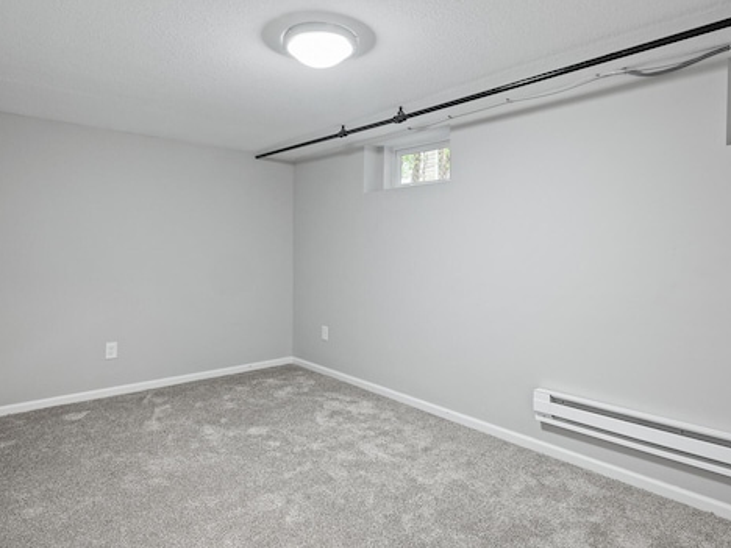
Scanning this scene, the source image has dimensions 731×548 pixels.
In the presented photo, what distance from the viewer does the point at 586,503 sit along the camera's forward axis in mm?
2366

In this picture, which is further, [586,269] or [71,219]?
[71,219]

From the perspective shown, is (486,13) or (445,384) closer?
(486,13)

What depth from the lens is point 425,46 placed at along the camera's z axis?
2168mm

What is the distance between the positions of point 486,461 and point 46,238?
3566 mm

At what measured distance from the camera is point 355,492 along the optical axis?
96.4 inches

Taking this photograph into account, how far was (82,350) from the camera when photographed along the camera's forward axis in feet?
12.6

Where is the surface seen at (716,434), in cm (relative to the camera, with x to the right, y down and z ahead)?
(166, 76, 227)

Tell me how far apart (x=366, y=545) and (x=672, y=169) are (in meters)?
2.31

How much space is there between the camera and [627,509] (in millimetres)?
2310

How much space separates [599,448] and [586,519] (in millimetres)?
578

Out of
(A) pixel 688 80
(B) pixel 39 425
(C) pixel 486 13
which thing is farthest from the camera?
(B) pixel 39 425

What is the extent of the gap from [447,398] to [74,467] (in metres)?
2.41

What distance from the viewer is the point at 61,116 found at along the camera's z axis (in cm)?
350

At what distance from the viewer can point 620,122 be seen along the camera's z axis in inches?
101

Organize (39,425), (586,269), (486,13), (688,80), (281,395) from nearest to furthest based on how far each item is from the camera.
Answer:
(486,13), (688,80), (586,269), (39,425), (281,395)

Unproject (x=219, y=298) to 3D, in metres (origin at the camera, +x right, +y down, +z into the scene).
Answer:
(-1.42, 0.24, 4.60)

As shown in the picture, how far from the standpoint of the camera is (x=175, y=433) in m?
3.19

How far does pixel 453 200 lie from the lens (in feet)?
11.3

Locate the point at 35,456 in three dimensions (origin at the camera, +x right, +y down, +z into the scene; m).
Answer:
(-1.94, 1.07, 2.80)

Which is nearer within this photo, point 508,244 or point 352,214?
point 508,244

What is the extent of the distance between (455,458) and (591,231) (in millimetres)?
1555

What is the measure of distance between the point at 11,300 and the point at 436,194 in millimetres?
3273
